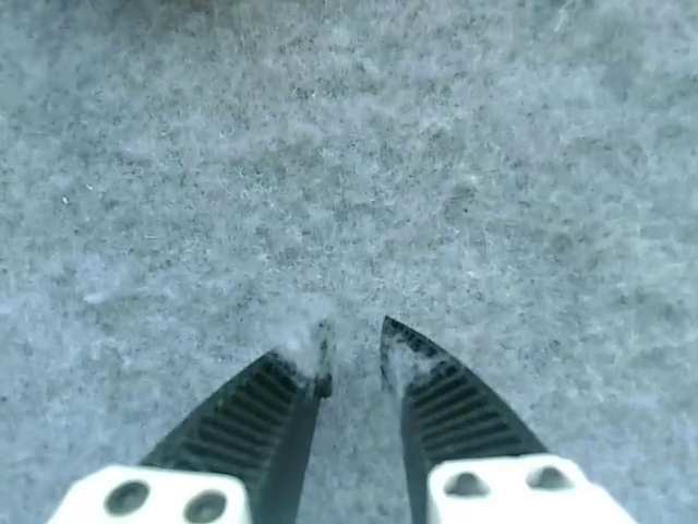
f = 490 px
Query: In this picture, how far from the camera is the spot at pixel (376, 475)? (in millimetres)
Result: Relative to the camera, the spot at pixel (376, 475) sits at a depth of 131 millimetres.
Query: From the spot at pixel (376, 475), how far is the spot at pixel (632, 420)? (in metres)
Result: The distance of the spot at pixel (376, 475) from the spot at pixel (632, 420) is about 0.066 metres.
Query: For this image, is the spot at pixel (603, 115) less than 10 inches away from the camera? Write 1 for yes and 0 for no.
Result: 1
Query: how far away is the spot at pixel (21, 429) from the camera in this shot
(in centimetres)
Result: From where the picture was taken, the spot at pixel (21, 429) is about 14.5 centimetres away.
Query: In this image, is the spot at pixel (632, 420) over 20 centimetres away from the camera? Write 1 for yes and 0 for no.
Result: 0
